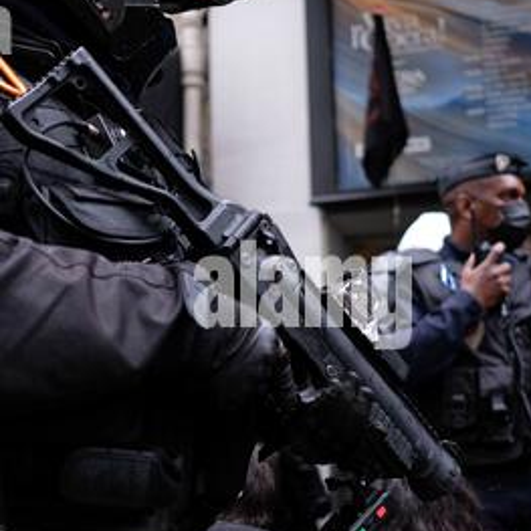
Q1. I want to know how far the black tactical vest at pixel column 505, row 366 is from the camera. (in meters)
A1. 3.490

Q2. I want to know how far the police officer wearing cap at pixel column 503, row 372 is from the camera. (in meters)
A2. 3.467

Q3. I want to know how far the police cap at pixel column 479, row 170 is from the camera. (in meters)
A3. 3.712

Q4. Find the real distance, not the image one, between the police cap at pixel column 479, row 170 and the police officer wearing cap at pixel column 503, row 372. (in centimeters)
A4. 60.9

